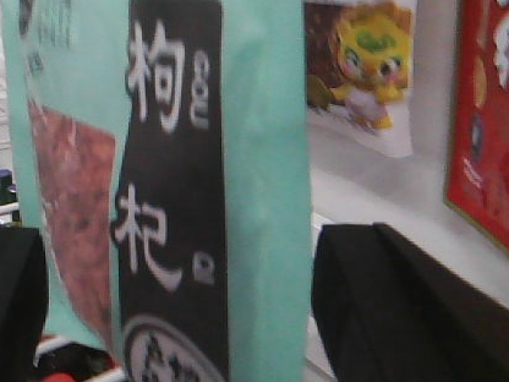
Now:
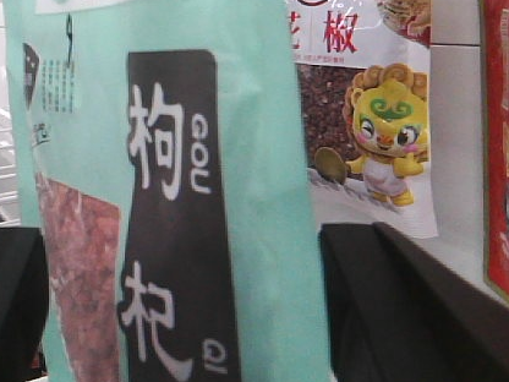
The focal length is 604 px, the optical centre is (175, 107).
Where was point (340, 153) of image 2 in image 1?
[324, 81]
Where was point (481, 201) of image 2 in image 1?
[450, 129]
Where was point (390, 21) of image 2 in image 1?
out of view
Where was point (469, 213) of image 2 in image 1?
[438, 140]
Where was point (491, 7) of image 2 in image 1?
out of view
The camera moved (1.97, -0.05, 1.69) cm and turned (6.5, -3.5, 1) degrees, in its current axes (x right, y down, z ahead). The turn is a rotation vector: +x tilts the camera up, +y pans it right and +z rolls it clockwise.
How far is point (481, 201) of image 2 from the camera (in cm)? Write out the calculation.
Same point in image 1: (450, 129)
Lens distortion: small
With the camera's turn undone = (450, 129) rotated by (-6.5, 3.5, -1) degrees = (500, 195)
Parallax in x = 500 - 481 = 19 px
Pixels from centre = 500 - 175 = 325 px
Depth = (focal length · move right - pixels from centre · move ahead) / parallax = (604 · 1.97 - 325 · 1.69) / 19 = (1189.88 - 549.25) / 19 = 640.63 / 19 = 33.7 cm
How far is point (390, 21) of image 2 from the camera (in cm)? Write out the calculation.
Same point in image 1: out of view, so can't triangulate
Depth ≈ 30.7 cm
